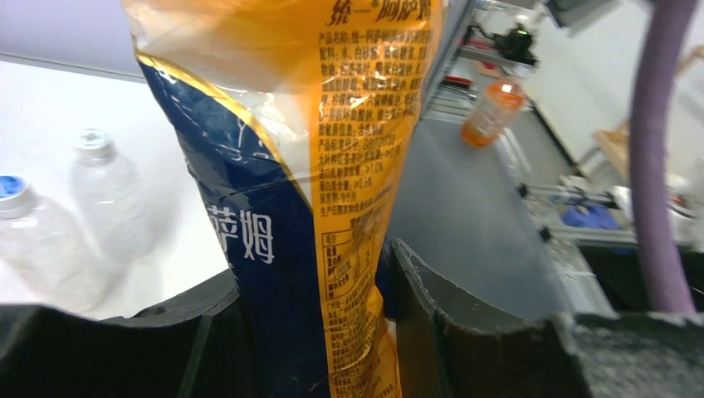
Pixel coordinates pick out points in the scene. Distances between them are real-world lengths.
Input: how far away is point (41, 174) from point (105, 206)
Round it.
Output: Around 10 inches.
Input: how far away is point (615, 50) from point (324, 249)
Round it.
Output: Around 109 inches.
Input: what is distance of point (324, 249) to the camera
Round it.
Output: Looks like 3 inches.
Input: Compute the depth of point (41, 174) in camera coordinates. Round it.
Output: 21 inches from the camera.
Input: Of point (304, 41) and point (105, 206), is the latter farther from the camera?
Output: Yes
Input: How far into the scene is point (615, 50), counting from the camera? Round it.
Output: Roughly 84 inches from the viewpoint.
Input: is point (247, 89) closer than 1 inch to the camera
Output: No
